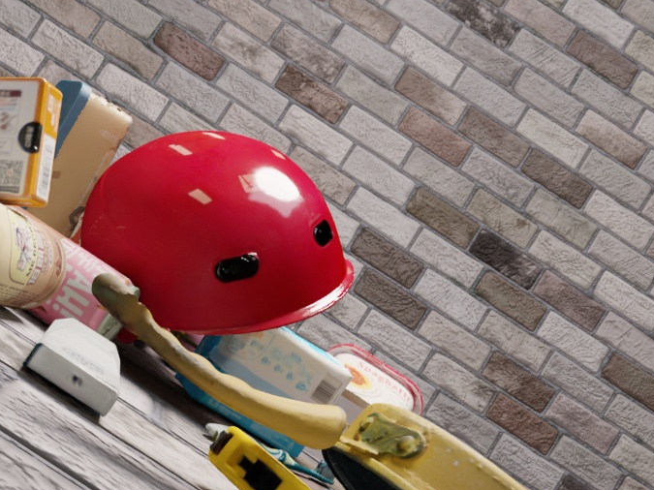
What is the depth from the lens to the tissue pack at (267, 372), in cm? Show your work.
Opposite edges: (175, 375), (299, 453)
Actual size across the view ≈ 12.3 cm
Apparent size = √((299 − 175)² + (453 − 375)²) = 146 px
Focal length ≈ 890 px
Distance from the camera = focal length × actual size ÷ apparent size = 890 × 12.3 ÷ 146 = 75.0 cm
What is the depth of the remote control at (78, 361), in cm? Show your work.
Opposite edges: (35, 344), (117, 398)
Actual size across the view ≈ 5.4 cm
Apparent size = √((117 − 35)² + (398 − 344)²) = 98 px
Distance from the camera = focal length × actual size ÷ apparent size = 890 × 5.4 ÷ 98 = 49.0 cm
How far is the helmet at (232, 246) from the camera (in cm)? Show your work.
Opposite edges: (80, 236), (339, 237)
Actual size across the view ≈ 20.7 cm
Apparent size = √((339 − 80)² + (237 − 236)²) = 259 px
Distance from the camera = focal length × actual size ÷ apparent size = 890 × 20.7 ÷ 259 = 71.1 cm
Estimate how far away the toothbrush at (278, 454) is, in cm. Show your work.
Opposite edges: (204, 427), (333, 476)
Actual size across the view ≈ 10.1 cm
Apparent size = √((333 − 204)² + (476 − 427)²) = 138 px
Distance from the camera = focal length × actual size ÷ apparent size = 890 × 10.1 ÷ 138 = 65.1 cm
